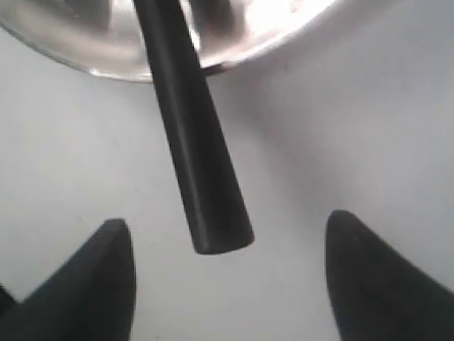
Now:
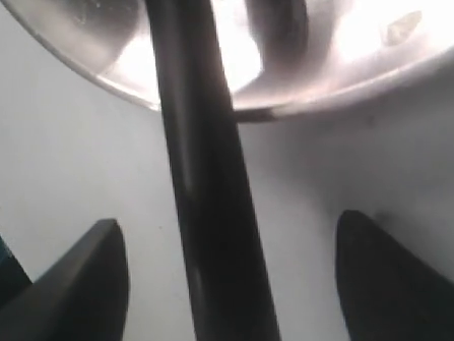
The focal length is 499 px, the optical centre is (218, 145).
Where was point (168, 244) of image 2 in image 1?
[145, 203]
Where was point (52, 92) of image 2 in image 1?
[32, 98]
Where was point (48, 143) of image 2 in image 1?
[27, 143]
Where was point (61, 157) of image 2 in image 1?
[41, 152]
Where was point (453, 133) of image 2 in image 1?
[339, 79]
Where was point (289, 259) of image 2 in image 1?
[243, 188]
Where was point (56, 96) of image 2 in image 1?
[36, 101]
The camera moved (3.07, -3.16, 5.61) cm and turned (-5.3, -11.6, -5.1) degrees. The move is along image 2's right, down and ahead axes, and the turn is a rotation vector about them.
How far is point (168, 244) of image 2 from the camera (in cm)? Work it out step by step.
In image 1: (145, 203)
Lens distortion: small
Without the rotation = (145, 203) rotated by (5.3, 11.6, 5.1) degrees = (244, 154)
Disparity in y = 154 − 244 = -90 px
Pixels from centre = 154 − 145 = 9 px
Depth = (focal length × move down − pixels from centre × move ahead) / disparity = (499 × (-3.16) − 9 × 5.61) / (-90) = (-1576.84 − 50.49) / (-90) = -1627.33 / (-90) = 18.1 cm
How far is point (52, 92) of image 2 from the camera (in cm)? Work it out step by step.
In image 1: (32, 98)
Lens distortion: small
Without the rotation = (32, 98) rotated by (5.3, 11.6, 5.1) degrees = (145, 43)
Disparity in x = 145 − 52 = 93 px
Pixels from centre = 145 − 218 = -73 px
Depth = (focal length × move right − pixels from centre × move ahead) / disparity = (499 × 3.07 − (-73) × 5.61) / 93 = (1531.93 − (-409.53)) / 93 = 1941.46 / 93 = 20.9 cm
